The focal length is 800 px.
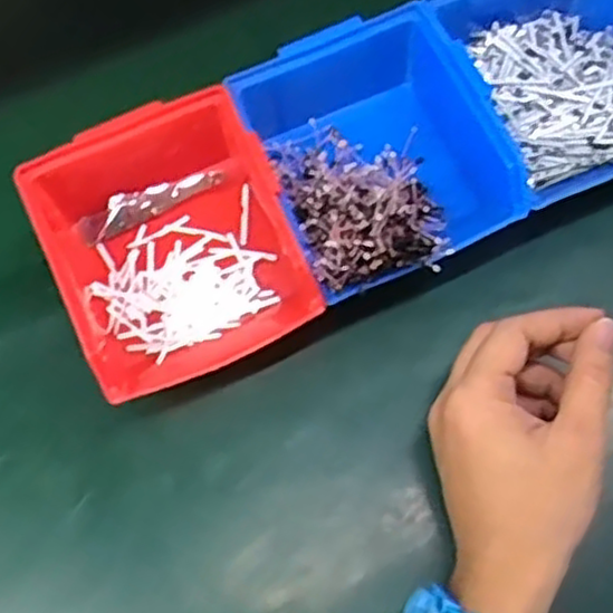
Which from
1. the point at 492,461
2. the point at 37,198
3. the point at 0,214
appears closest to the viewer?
the point at 492,461

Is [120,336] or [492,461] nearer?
[492,461]

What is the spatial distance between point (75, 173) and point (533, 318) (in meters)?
0.284

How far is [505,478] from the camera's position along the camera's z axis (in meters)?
0.341

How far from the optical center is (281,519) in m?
0.443

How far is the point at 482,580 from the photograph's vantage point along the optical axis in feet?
1.113

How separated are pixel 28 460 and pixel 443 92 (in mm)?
315

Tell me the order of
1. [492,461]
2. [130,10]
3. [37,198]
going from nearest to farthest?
[492,461]
[37,198]
[130,10]

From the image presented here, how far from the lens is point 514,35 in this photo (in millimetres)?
470

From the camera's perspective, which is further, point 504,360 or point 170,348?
point 170,348

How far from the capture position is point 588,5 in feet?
1.555

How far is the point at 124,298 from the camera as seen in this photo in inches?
17.97

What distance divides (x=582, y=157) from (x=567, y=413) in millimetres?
169

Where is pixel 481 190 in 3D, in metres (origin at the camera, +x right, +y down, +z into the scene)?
(0.101, -0.067, 0.457)

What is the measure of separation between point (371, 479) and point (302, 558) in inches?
2.28

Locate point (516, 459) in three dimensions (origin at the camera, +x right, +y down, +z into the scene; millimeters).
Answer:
(91, 66, 341)

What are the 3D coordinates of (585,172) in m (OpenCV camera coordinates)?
(0.157, -0.075, 0.443)

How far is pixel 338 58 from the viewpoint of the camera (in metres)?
0.440

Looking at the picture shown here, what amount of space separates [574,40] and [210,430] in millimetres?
316

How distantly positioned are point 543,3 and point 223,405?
0.309m

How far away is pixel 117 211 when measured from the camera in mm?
474

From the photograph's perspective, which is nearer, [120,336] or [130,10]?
[120,336]

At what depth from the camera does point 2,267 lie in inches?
18.41
